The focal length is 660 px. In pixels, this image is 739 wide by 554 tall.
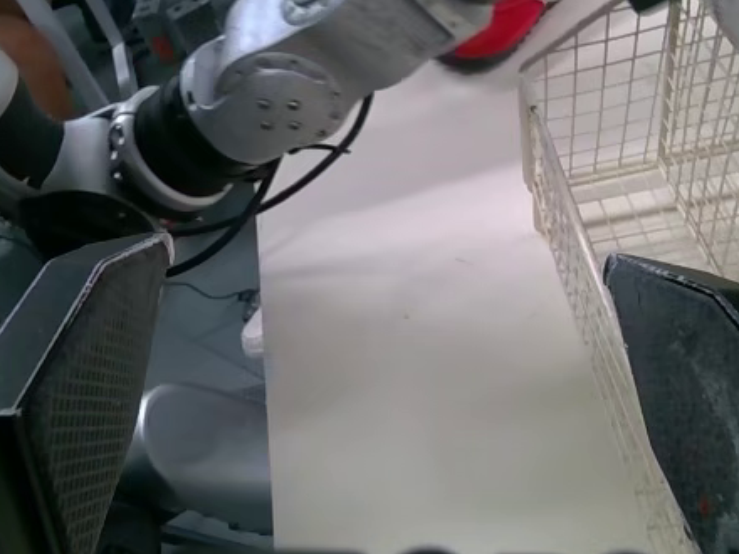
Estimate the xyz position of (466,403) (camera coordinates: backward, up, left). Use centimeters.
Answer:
(-29.8, -5.6, -4.3)

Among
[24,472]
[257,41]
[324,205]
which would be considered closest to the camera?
[24,472]

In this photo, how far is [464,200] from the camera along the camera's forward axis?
1.207 ft

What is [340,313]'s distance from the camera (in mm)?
346

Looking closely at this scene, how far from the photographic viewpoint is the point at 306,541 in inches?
11.16

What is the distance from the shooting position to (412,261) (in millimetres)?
353

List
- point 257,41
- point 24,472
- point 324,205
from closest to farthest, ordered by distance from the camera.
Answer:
1. point 24,472
2. point 257,41
3. point 324,205

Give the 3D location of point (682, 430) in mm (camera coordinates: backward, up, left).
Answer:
(-82, -19, -39)

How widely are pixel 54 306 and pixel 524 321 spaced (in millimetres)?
268

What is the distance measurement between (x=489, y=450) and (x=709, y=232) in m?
0.149

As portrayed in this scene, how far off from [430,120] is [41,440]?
1.236 ft

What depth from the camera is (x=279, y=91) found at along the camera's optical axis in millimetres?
245

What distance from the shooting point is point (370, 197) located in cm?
38.8

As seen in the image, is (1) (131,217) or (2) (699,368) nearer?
(2) (699,368)

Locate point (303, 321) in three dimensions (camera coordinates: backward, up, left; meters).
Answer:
(-0.348, -0.023, 0.035)

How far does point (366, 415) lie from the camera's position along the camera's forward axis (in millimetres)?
309

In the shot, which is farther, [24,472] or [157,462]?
[157,462]

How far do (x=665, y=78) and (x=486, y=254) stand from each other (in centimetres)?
12.0

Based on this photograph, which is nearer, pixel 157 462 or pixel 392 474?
pixel 392 474

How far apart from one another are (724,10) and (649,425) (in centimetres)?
14.2

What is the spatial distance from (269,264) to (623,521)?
22.1cm

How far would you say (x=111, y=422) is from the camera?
0.078 m

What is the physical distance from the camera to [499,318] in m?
0.318
